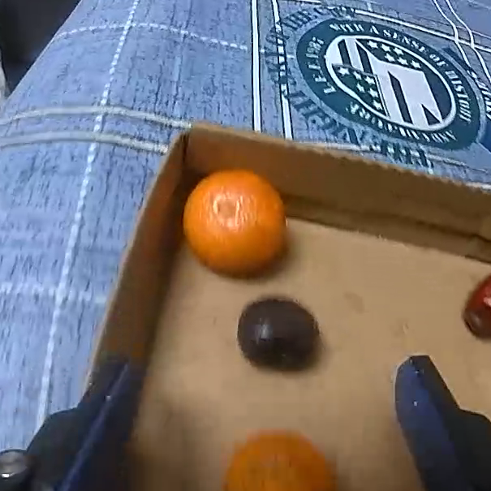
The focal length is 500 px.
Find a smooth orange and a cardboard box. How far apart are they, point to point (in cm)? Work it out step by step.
Smooth orange: at (234, 215), depth ~ 16.0 cm
Cardboard box: at (387, 251), depth ~ 19.8 cm
Gap across the image ~ 6.1 cm
Depth gap = 19.8 - 16.0 = 3.8 cm
Straight-line distance = sqrt(gap across the image**2 + depth gap**2) = sqrt(6.1**2 + 3.8**2) = 7.2 cm
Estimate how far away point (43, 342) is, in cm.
14.2
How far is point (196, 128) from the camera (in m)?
0.17
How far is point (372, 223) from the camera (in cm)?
19.6
